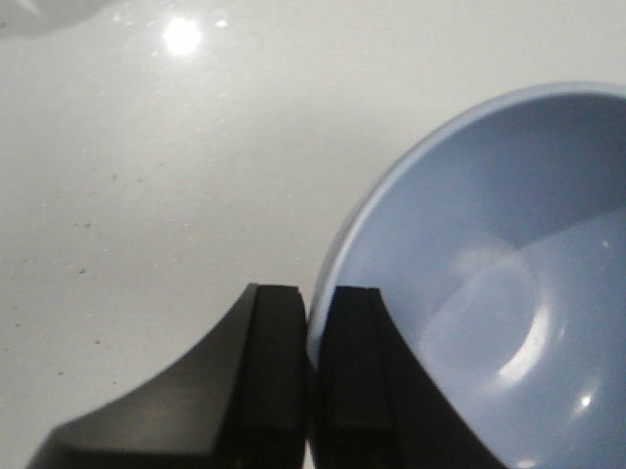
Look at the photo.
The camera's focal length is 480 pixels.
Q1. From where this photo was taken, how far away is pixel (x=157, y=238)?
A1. 24.7 cm

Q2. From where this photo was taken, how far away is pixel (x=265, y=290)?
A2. 11.1 cm

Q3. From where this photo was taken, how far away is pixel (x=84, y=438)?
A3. 6.1 cm

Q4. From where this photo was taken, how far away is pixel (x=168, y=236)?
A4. 24.7 cm

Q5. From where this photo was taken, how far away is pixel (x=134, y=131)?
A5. 25.2 cm

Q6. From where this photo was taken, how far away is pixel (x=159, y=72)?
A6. 25.3 cm

